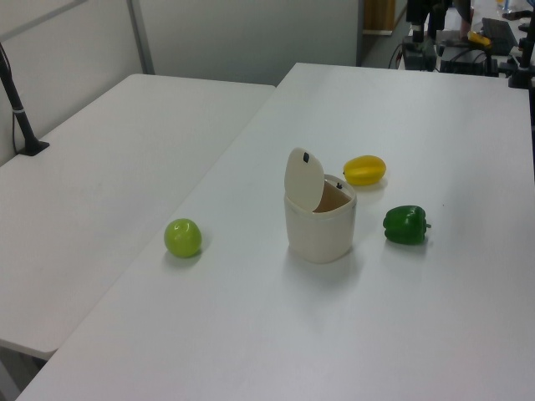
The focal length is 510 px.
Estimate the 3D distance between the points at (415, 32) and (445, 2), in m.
0.097
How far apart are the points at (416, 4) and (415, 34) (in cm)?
6.4
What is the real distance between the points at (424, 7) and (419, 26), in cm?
4.4
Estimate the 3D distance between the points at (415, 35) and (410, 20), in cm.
3.8
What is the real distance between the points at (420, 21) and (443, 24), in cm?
10.5
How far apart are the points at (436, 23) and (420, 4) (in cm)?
12.8
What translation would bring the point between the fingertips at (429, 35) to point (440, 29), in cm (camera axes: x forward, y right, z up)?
2.2, 3.2, 2.0
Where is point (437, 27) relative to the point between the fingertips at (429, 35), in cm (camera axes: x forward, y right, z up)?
2.4, 2.6, 2.6
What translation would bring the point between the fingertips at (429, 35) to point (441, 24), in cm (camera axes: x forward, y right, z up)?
1.5, 3.2, 2.8
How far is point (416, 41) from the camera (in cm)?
104.3
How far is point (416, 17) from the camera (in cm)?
99.3
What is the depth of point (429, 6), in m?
1.003
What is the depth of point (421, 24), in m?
1.020
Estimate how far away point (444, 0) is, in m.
1.038
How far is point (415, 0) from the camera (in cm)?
98.3
